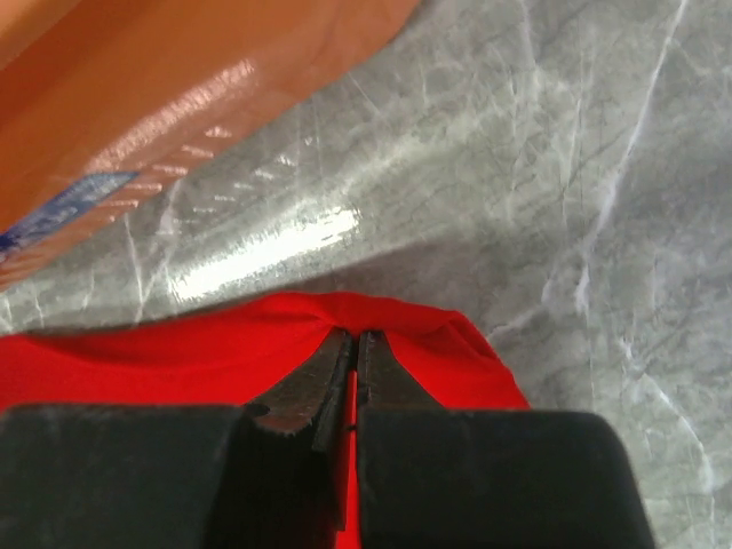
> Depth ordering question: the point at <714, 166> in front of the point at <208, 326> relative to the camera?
Yes.
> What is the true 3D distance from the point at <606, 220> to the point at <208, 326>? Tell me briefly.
My estimate is 208 mm.
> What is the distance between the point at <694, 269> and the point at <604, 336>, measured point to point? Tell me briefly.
The distance is about 48 mm.
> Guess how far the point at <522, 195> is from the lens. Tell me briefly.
Roughly 205 mm.
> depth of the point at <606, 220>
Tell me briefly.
Close to 199 mm.
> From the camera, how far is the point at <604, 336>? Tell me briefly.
It's roughly 208 mm from the lens.
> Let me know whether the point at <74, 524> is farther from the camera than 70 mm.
No.
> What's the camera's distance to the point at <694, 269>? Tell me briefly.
It's about 195 mm away.
